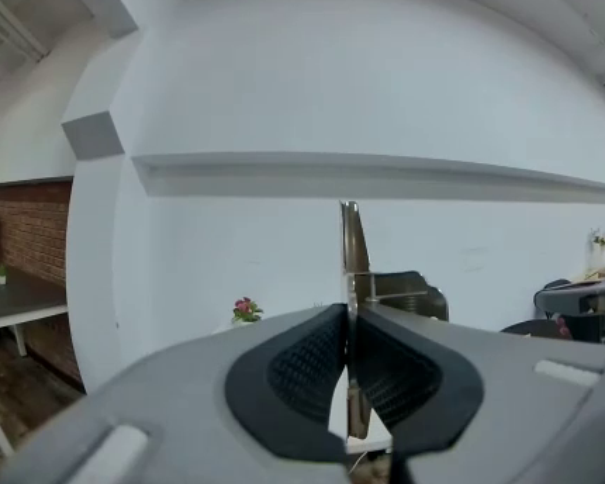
Input: Could you work out the distance between the spot at pixel <242, 215> and the spot at pixel <431, 34>?
(A) 2825 mm
(B) 1509 mm
Output: (B)
Input: Quick one: depth of the spot at pixel <504, 86>?
(A) 2628 mm
(B) 707 mm
(C) 1363 mm
(D) 5064 mm
Output: (B)
Input: Calculate the distance from the spot at pixel <344, 194> to the spot at pixel <266, 145>.
(A) 403 mm
(B) 696 mm
Output: (A)
Input: Which one is closer up, the spot at pixel <344, 194> or the spot at pixel <266, 145>?
(A) the spot at pixel <266, 145>
(B) the spot at pixel <344, 194>
Output: (A)
Input: The spot at pixel <539, 152> — depth?
(A) 702 mm
(B) 460 mm
Output: (A)
Input: Measure the straight-line distance from the spot at pixel <539, 152> to the spot at pixel <504, 86>.
(A) 484 mm
(B) 707 mm
Output: (A)
Input: Tell me how far into the scene the spot at pixel <431, 34> sits, measured from the camera.
(A) 186 mm
(B) 294 mm
(C) 734 mm
(D) 464 mm
Output: (C)
